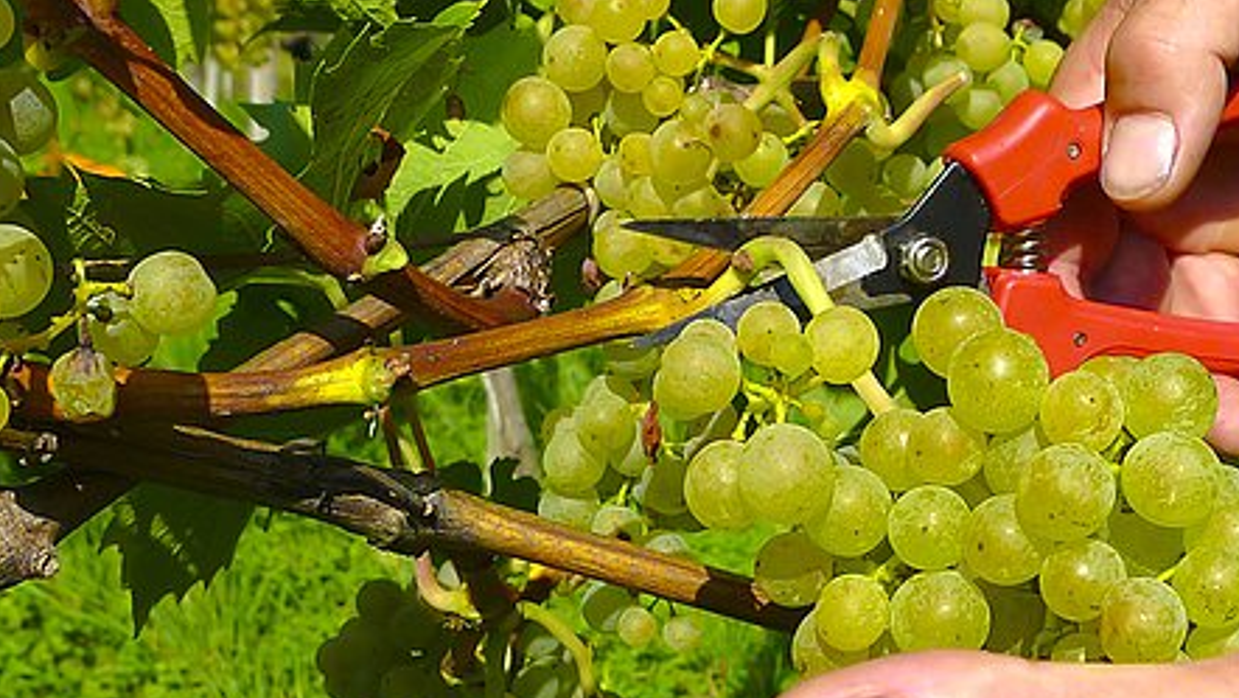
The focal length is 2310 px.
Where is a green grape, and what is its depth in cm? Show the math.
Position in the image: (996, 379)
Endpoints: (974, 427), (1018, 332)
Size in the image = sqrt((1018 - 974)^2 + (427 - 332)^2) = 105 px
Actual size ≈ 1.8 cm
Depth = focal length * actual size / size in the image = 2310 * 1.8 / 105 = 39.6 cm
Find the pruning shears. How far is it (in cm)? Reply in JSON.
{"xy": [1018, 211], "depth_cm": 49.7}
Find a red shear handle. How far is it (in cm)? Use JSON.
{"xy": [1075, 135], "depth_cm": 51.1}
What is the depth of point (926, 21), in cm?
56.6
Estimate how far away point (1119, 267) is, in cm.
59.9
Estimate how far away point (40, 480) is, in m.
0.400
